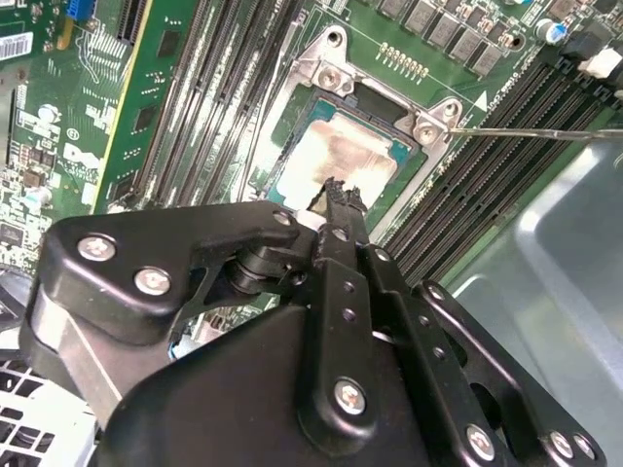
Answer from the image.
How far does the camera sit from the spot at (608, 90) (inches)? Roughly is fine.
6
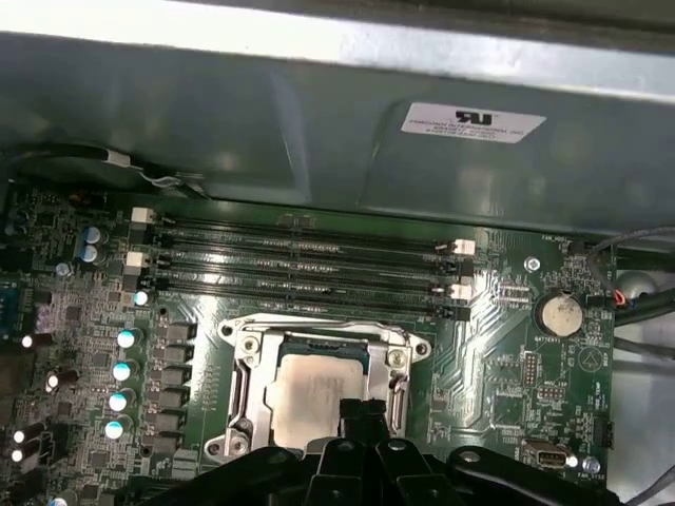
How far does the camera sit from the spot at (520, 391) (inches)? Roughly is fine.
8
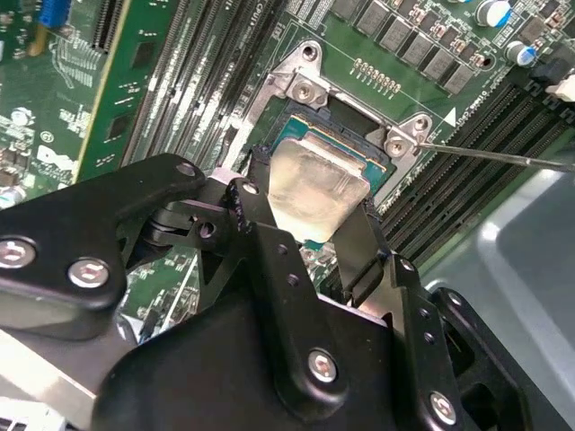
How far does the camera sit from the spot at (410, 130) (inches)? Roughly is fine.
6
